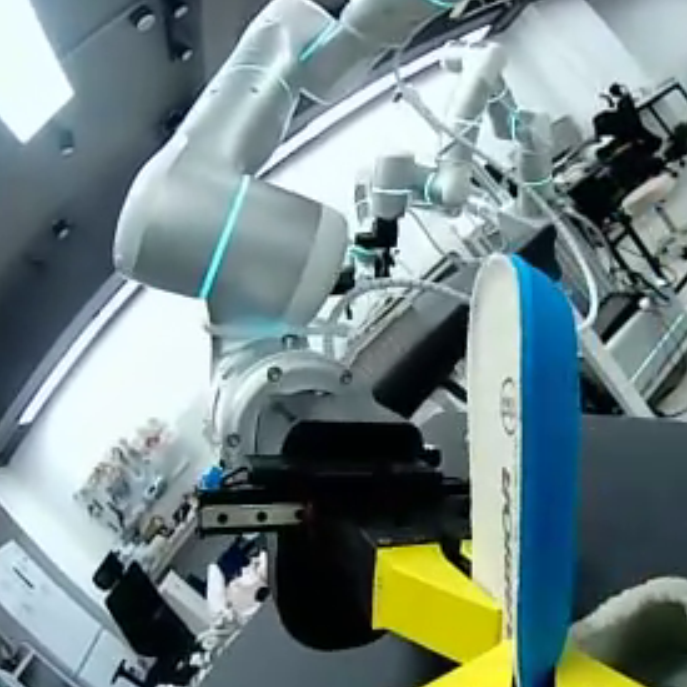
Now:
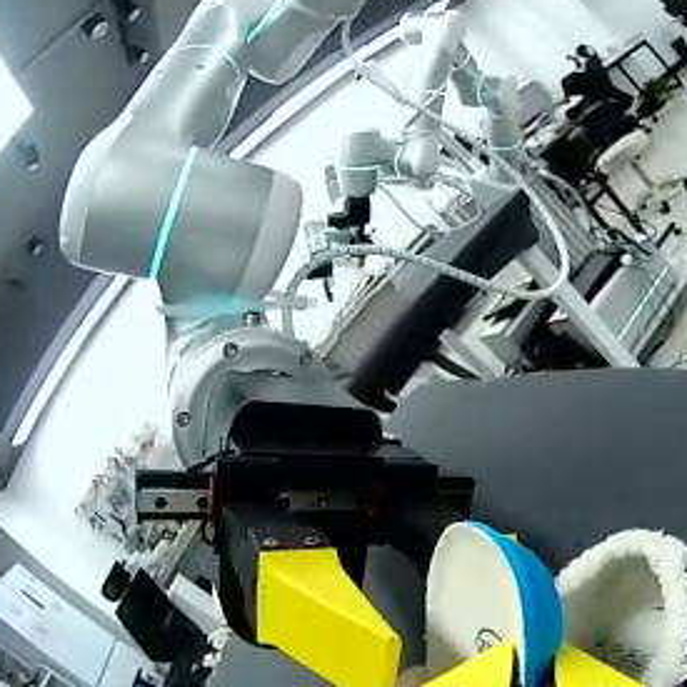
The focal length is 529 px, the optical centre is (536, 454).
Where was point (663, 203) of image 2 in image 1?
[684, 249]
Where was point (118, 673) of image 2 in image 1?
[101, 661]
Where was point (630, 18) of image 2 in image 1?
[665, 60]
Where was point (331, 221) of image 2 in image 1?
[358, 240]
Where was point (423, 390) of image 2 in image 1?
[441, 418]
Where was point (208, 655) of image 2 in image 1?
[196, 655]
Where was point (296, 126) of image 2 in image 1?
[331, 139]
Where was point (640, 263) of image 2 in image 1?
[658, 308]
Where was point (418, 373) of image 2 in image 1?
[432, 399]
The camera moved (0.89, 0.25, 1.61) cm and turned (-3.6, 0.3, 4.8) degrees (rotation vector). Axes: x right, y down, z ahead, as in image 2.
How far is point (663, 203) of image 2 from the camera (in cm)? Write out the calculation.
Match in image 1: (684, 249)
Lens distortion: too large to triangulate
Estimated depth ≈ 265.7 cm
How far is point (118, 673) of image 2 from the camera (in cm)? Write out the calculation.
Match in image 1: (101, 661)
Lens distortion: too large to triangulate
Estimated depth ≈ 279.8 cm
